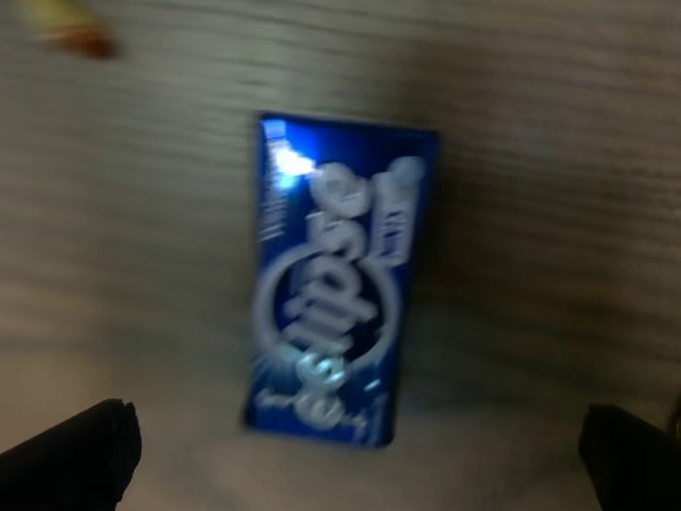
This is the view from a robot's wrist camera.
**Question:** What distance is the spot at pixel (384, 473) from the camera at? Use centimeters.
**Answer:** 14 cm.

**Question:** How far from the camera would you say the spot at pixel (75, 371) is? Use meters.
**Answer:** 0.14 m.

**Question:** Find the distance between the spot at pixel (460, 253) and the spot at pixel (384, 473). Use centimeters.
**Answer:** 7 cm.

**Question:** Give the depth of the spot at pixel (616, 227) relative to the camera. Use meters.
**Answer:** 0.12 m.

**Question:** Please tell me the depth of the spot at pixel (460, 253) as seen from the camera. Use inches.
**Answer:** 5 in.

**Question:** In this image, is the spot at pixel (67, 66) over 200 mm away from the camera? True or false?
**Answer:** False.

